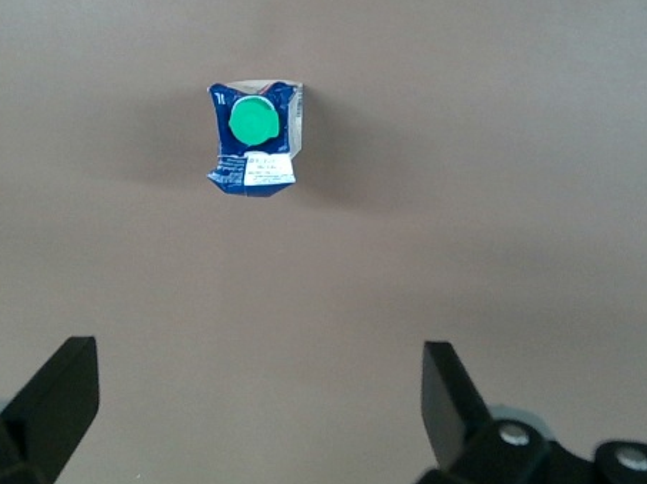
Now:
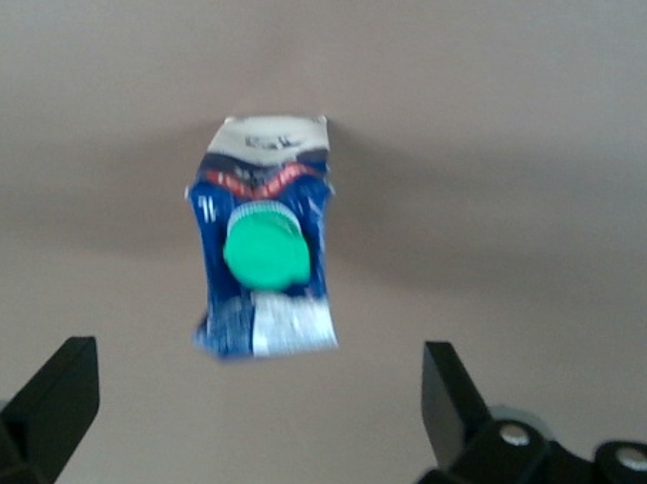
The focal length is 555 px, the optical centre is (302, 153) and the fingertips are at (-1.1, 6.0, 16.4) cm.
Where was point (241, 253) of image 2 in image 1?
[239, 122]
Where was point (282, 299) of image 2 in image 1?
[263, 154]
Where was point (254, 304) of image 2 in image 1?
[246, 158]
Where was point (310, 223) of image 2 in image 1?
[281, 107]
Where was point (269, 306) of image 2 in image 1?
[255, 158]
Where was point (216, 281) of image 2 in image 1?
[223, 140]
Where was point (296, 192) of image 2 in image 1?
[273, 90]
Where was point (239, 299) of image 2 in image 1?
[237, 155]
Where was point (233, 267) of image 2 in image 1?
[234, 131]
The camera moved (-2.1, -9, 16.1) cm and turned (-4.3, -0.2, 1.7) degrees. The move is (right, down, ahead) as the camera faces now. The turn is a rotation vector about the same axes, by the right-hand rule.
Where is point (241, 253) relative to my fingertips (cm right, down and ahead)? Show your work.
In image 1: (239, 122)
Lens distortion: small
Corrected for the turn = (239, 122) rotated by (4.3, 0.2, -1.7) degrees = (239, 82)
Shift in y = 82 - 253 = -171 px
Pixels from centre = 82 - 153 = -71 px
Depth = (focal length * move down - pixels from centre * move ahead) / shift = (555 * (-9) - (-71) * 16.1) / (-171) = (-4995 - (-1143.1)) / (-171) = -3851.9 / (-171) = 22.5 cm
Right of the camera = (x - centre x) * depth / focal length = (241 - 302) * 22.5 / 555 = -2.5 cm
Down from the camera = (y - centre y) * depth / focal length = (253 - 153) * 22.5 / 555 = 4.1 cm
Offset = (right, down, depth) - fingertips = (-2.5, 4.1, 22.5) - (-1.1, 6.0, 16.4) = (-1.4, -1.9, 6.1) cm
Between the fingers? no
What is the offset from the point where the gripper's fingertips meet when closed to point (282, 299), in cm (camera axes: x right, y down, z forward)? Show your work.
In image 1: (263, 154)
Lens distortion: small
Corrected for the turn = (263, 154) rotated by (4.3, 0.2, -1.7) degrees = (264, 113)
Shift in y = 113 - 299 = -186 px
Pixels from centre = 113 - 153 = -40 px
Depth = (focal length * move down - pixels from centre * move ahead) / shift = (555 * (-9) - (-40) * 16.1) / (-186) = (-4995 - (-644)) / (-186) = -4351 / (-186) = 23.4 cm
Right of the camera = (x - centre x) * depth / focal length = (282 - 302) * 23.4 / 555 = -0.8 cm
Down from the camera = (y - centre y) * depth / focal length = (299 - 153) * 23.4 / 555 = 6.2 cm
Offset = (right, down, depth) - fingertips = (-0.8, 6.2, 23.4) - (-1.1, 6.0, 16.4) = (0.3, 0.2, 7.0) cm
Between the fingers? no
